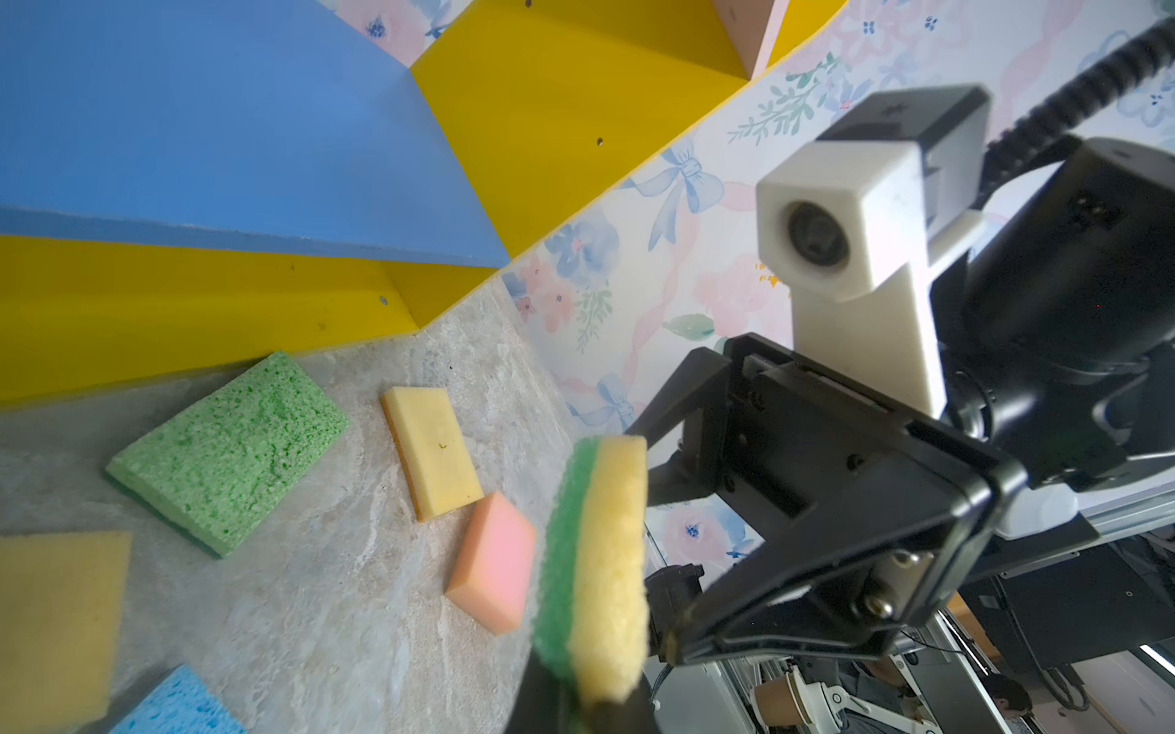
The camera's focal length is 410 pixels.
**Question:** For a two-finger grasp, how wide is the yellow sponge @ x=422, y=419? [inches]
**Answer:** 2.5 inches

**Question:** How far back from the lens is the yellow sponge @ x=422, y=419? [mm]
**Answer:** 389 millimeters

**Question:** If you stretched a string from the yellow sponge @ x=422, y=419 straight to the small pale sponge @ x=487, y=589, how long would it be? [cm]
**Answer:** 15.4 centimeters

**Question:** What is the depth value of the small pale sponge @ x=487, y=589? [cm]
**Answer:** 35.1 centimeters

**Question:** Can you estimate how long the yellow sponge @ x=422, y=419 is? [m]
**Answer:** 0.115 meters

